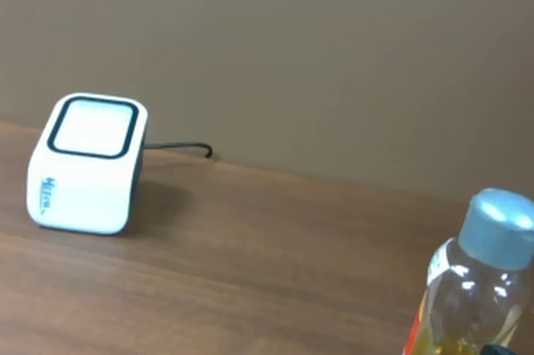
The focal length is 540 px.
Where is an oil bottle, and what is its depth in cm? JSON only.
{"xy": [480, 289], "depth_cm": 23.5}
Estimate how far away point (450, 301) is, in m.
0.24
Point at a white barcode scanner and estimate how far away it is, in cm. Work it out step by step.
Pixel: (87, 158)
Edge pixels: (32, 155), (138, 170)
Size in pixels = √((138 - 32)² + (170 - 155)²) = 107 px
Real size ≈ 9.3 cm
Depth = focal length · real size / size in pixels = 540 · 9.3 / 107 = 46.9 cm
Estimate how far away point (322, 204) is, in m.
0.57
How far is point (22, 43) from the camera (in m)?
0.64
